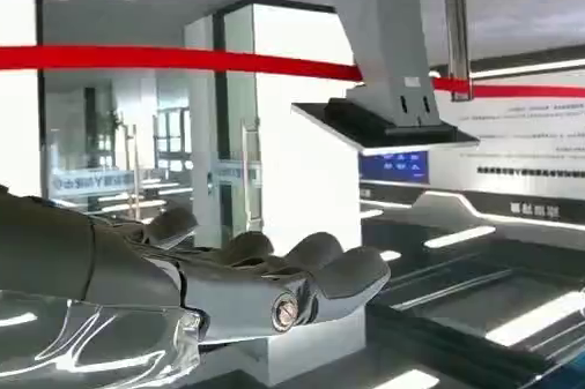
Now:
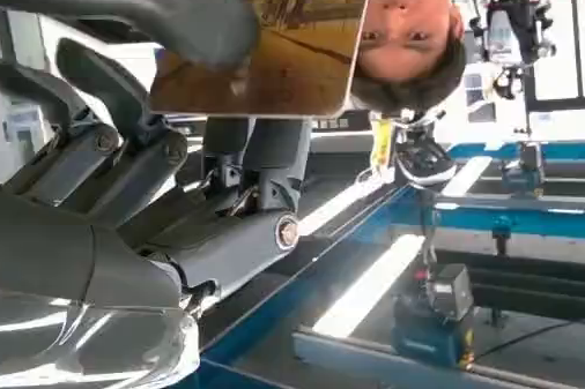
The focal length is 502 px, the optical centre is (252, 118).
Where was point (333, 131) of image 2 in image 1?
[539, 219]
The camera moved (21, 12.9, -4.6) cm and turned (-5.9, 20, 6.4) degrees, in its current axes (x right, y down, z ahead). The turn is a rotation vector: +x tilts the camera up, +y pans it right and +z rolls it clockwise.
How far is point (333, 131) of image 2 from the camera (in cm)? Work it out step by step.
In image 1: (539, 219)
Lens distortion: small
Without the rotation = (539, 219) rotated by (5.9, -20, -6.4) degrees = (342, 138)
Disparity in x = 342 - 333 = 9 px, too small to triangulate
Depth: about 922.4 cm
